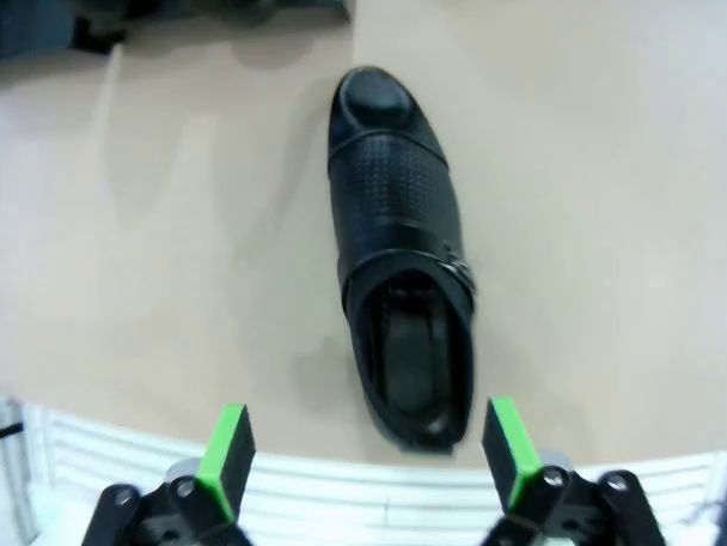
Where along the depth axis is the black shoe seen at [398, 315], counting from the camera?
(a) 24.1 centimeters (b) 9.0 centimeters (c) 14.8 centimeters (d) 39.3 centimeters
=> a
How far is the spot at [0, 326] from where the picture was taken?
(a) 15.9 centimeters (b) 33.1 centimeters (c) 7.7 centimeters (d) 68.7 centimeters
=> b
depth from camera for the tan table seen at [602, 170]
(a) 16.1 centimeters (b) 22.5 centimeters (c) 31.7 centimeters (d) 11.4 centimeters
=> c
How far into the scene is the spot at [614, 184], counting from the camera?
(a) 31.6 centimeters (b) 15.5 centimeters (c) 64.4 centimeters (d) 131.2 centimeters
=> a
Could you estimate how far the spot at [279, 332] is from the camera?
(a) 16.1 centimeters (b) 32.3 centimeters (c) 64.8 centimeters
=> b
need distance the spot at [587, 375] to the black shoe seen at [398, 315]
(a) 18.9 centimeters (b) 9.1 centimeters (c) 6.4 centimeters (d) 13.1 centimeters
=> a
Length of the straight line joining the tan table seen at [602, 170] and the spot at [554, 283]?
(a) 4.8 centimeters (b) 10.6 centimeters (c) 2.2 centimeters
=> b
